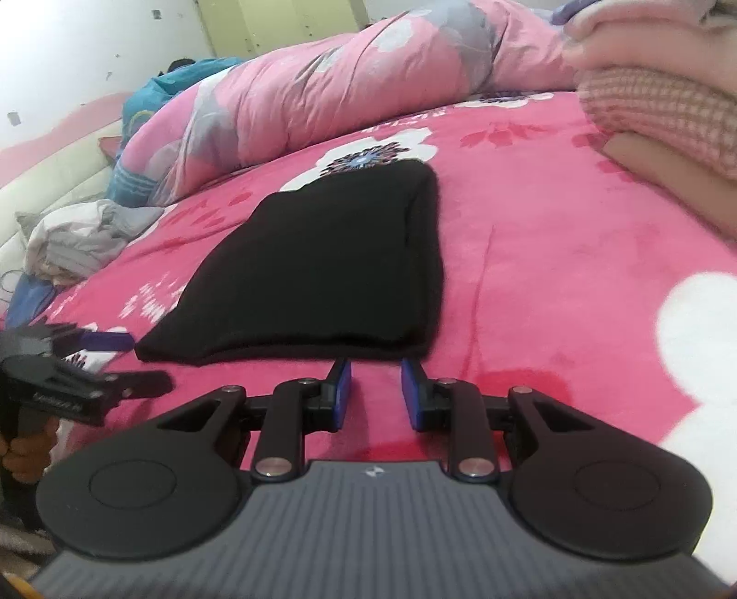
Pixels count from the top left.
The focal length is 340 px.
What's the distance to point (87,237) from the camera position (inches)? 21.2 inches
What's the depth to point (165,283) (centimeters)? 35.6 centimeters
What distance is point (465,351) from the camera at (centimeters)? 16.0 centimeters
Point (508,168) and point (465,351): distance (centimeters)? 26.4 centimeters
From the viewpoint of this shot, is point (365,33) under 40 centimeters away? No
